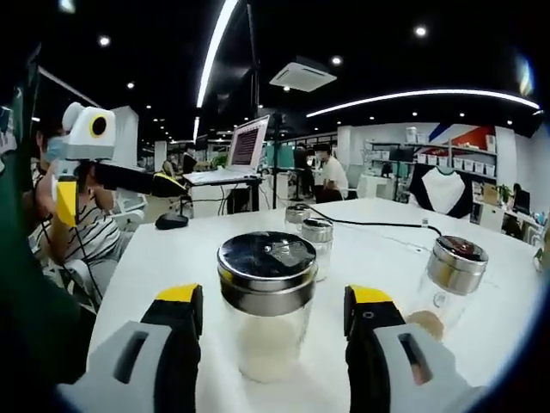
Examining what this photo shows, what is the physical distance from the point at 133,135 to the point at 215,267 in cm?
452.1

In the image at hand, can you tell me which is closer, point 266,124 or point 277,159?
point 266,124

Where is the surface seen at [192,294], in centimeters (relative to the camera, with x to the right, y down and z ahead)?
(-4.7, 5.2, 9.0)

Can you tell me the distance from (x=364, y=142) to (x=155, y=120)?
21.430 feet

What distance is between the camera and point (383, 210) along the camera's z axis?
0.682 metres

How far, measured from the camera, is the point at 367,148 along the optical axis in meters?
5.165

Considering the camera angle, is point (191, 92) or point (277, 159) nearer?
point (277, 159)

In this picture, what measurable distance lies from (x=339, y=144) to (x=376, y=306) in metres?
6.392

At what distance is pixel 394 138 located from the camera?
167.50 inches

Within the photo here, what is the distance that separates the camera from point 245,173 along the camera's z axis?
2.371 feet

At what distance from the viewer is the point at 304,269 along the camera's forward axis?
76 millimetres

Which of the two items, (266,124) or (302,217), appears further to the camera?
(266,124)

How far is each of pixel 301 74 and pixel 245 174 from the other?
107.78 inches

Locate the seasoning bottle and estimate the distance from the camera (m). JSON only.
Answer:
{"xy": [267, 314], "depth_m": 0.074}

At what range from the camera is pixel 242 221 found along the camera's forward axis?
1.697ft

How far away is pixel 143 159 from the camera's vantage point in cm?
398.9

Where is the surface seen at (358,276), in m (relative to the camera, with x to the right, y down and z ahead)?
(0.136, 0.113, 0.251)

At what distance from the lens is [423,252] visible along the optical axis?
0.969 ft
